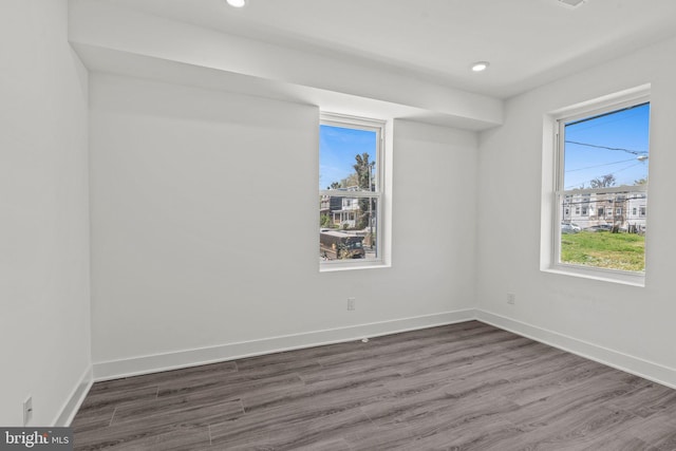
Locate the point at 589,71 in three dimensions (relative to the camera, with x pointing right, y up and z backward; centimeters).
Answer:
(232, 142, -314)

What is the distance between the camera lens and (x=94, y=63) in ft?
8.15

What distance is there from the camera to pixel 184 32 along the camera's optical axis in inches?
97.9

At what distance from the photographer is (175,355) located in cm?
286

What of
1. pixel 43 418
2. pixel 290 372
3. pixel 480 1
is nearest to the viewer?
pixel 43 418

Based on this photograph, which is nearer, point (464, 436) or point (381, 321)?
point (464, 436)

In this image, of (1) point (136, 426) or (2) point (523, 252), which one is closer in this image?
(1) point (136, 426)

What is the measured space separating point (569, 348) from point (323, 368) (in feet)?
7.91

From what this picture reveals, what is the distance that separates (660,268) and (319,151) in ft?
9.99

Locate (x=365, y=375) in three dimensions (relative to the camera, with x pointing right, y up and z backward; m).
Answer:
(0.23, -1.22, -2.78)

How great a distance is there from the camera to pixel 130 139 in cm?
270

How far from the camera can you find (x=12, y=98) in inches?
58.6

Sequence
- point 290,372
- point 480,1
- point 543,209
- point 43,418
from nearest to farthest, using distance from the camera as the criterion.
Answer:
point 43,418 < point 480,1 < point 290,372 < point 543,209

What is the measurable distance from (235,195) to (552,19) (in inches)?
110

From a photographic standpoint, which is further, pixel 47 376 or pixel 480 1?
pixel 480 1

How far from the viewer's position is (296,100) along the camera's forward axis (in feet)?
10.6

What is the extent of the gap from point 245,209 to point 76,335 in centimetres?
151

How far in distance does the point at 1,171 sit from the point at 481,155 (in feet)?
14.3

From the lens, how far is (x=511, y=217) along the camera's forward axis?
12.8 feet

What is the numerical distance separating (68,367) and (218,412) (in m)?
0.97

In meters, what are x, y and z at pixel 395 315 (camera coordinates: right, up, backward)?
(0.65, -1.02, -3.88)

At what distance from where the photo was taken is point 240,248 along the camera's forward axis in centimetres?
309

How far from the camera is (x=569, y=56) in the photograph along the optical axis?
2.95 meters
